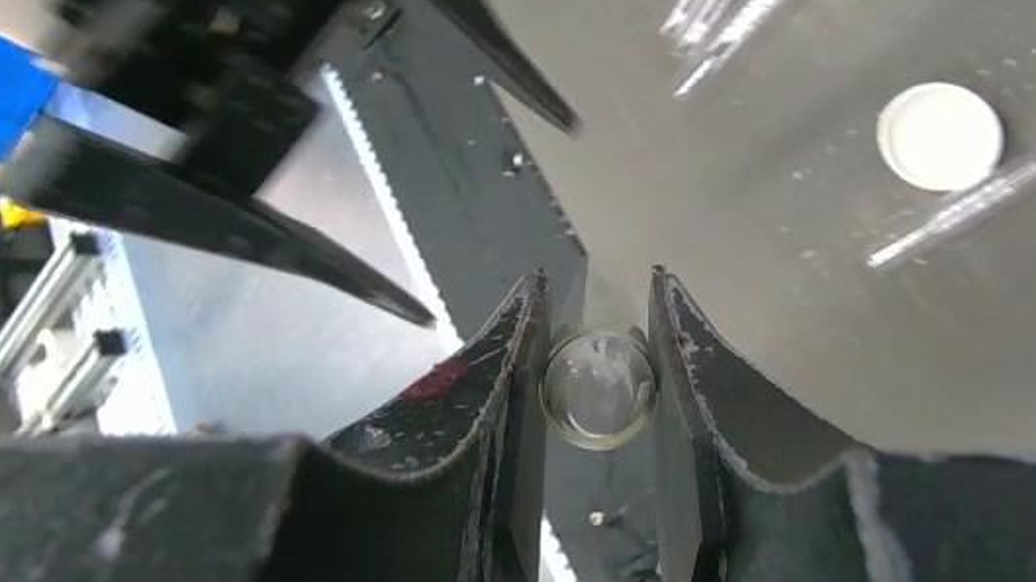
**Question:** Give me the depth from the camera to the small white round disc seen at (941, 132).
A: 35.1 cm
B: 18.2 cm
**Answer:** A

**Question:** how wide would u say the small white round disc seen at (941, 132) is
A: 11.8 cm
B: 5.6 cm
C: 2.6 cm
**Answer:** B

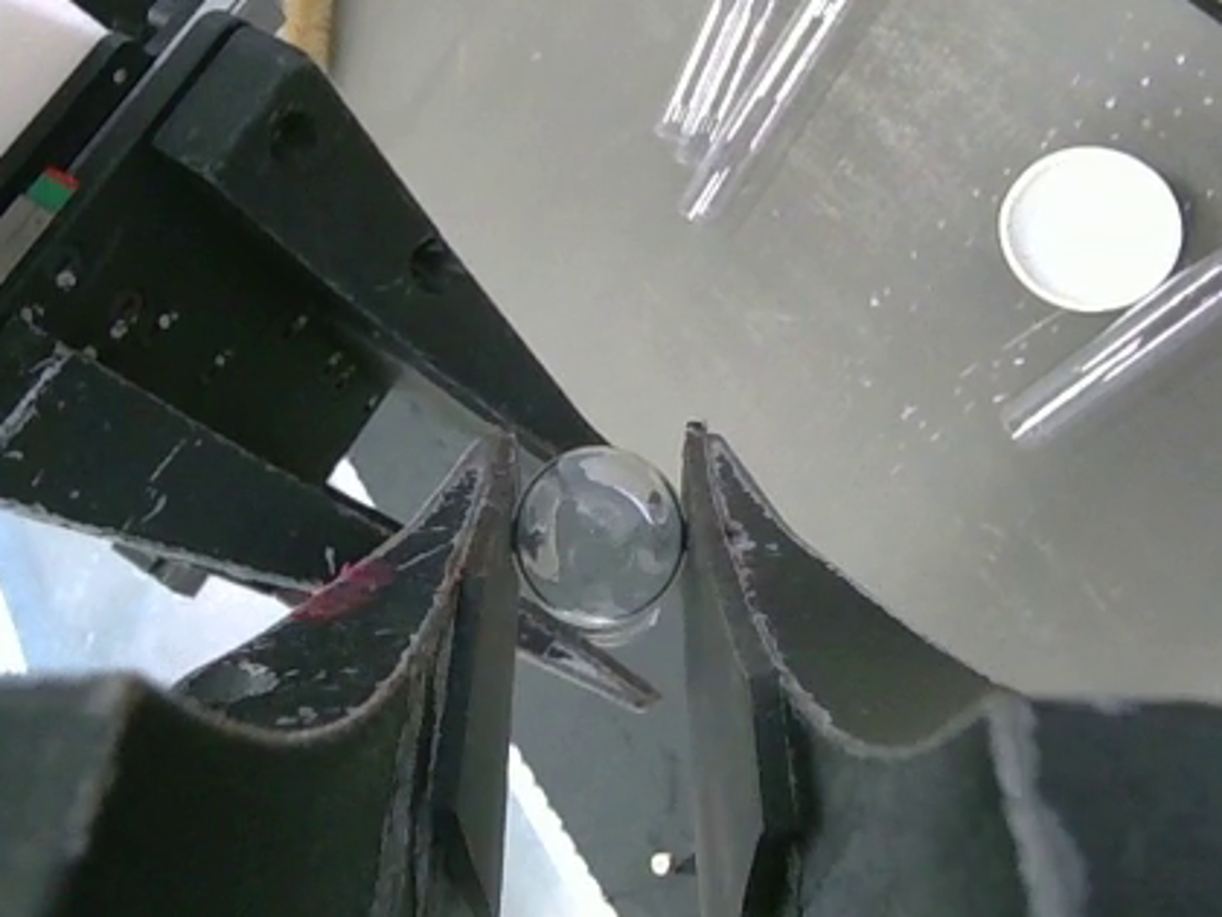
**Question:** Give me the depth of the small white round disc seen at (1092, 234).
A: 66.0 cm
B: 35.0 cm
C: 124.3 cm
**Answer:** B

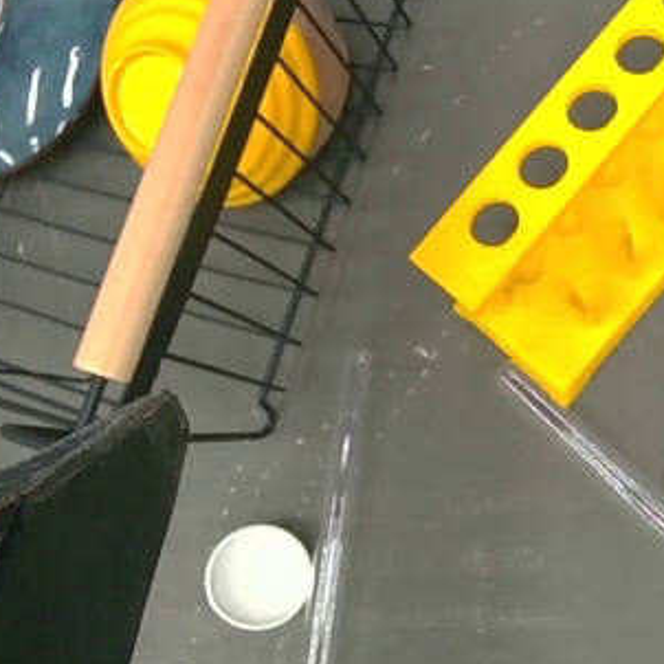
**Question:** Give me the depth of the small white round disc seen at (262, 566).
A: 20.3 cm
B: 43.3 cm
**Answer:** B

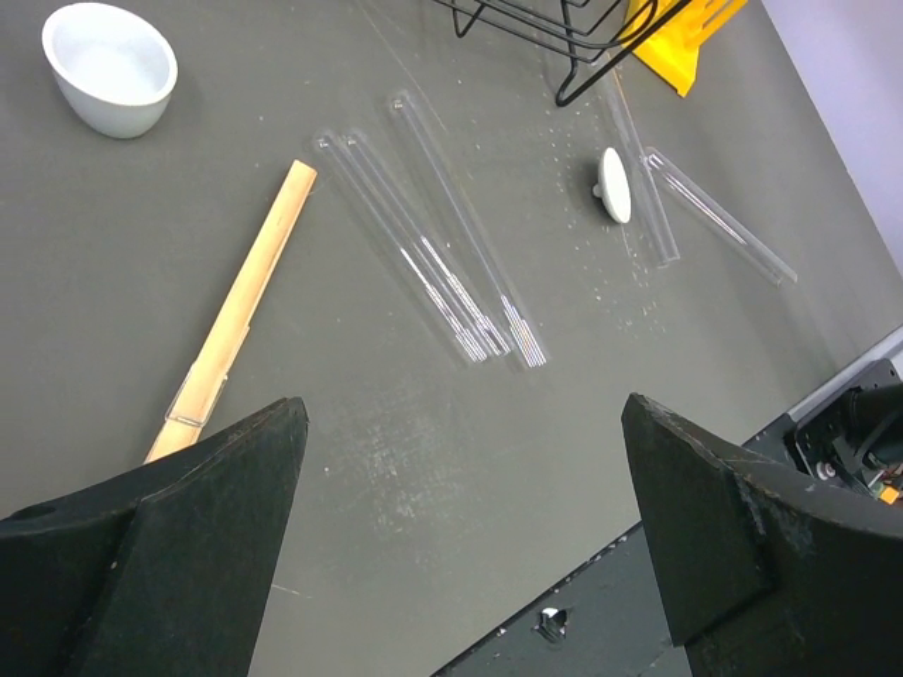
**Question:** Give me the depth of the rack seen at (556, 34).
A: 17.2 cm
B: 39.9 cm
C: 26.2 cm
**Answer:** B

